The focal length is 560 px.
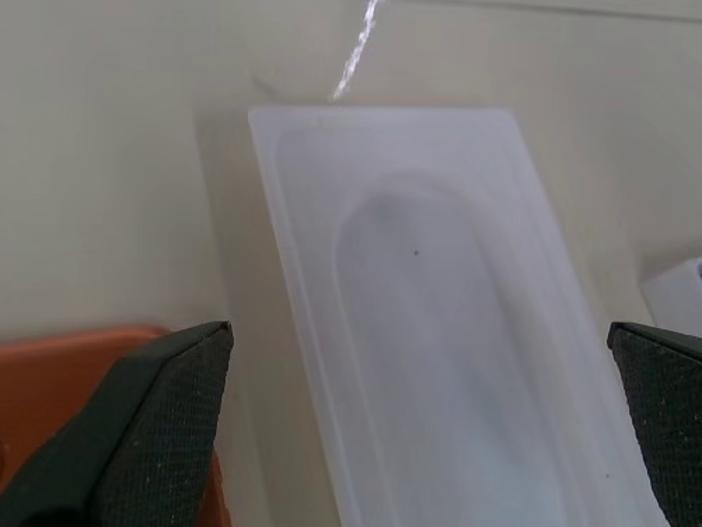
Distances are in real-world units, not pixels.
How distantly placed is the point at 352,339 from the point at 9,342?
7.5 cm

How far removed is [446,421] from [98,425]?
95 millimetres

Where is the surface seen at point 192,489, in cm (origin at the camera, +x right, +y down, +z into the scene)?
(-2.4, 3.4, 8.1)

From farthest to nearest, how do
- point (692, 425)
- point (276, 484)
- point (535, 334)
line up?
point (535, 334)
point (276, 484)
point (692, 425)

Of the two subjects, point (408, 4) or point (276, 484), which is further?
point (408, 4)

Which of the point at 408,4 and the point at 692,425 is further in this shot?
the point at 408,4

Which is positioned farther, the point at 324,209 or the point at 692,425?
the point at 324,209

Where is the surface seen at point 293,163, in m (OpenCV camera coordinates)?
(-0.016, -0.028, 0.156)

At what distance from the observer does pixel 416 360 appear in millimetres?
143

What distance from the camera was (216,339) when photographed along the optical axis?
96 mm

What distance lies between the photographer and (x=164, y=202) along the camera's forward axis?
0.464ft

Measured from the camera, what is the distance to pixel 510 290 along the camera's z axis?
16.4cm

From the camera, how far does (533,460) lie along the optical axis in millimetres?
144

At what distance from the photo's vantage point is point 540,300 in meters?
0.16

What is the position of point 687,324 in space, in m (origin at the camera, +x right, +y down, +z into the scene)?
(0.110, 0.020, 0.174)

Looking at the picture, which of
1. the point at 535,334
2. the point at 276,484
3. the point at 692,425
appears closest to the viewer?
the point at 692,425

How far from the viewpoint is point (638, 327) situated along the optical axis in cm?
9.6

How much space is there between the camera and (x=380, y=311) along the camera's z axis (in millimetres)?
146

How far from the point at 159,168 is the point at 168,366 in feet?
0.27

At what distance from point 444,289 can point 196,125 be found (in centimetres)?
8.2

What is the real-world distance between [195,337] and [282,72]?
0.347 ft

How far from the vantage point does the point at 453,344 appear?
15.0 centimetres

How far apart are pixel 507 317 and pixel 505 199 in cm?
4.0
